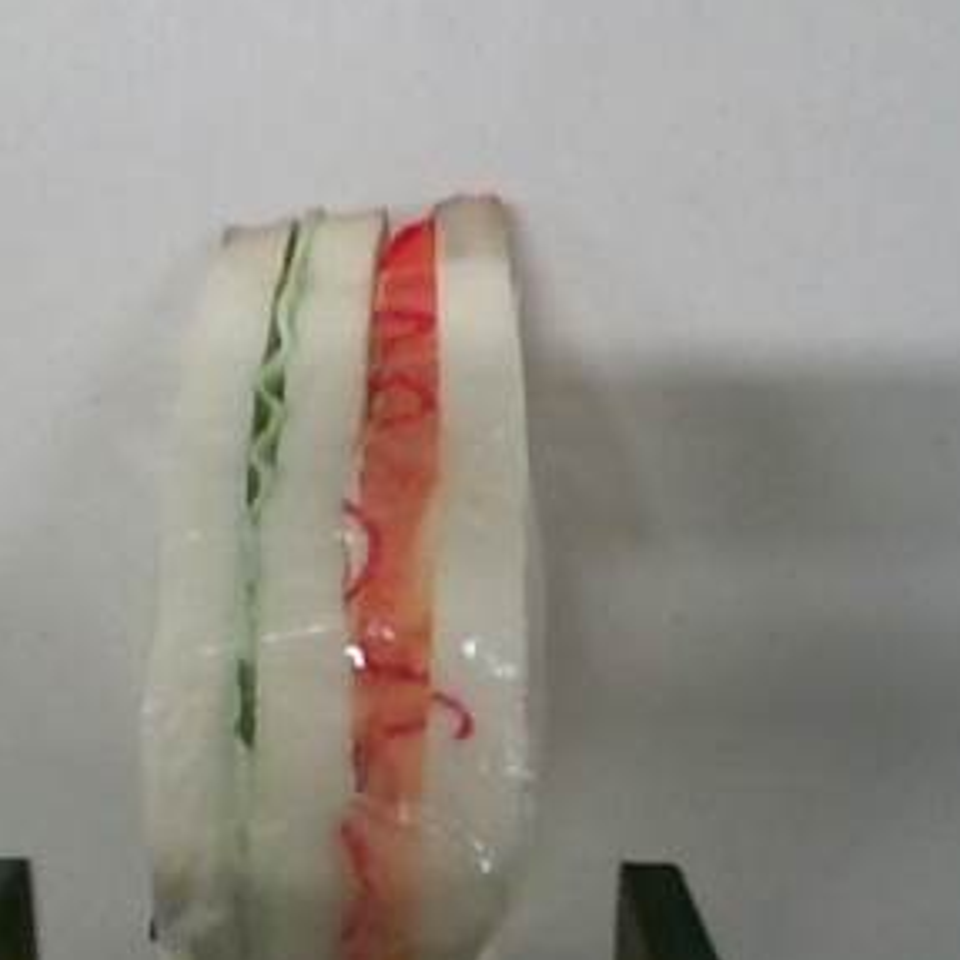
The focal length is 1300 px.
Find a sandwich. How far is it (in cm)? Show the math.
Location: (349, 670)
Edge pixels: (138, 734), (536, 734)
Apparent size = 536 - 138 = 398 px
Real size: about 5.0 cm
Depth = focal length * real size / apparent size = 1300 * 5.0 / 398 = 16.3 cm
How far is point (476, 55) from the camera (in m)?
0.205
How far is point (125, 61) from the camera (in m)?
0.209
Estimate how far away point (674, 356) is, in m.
0.215
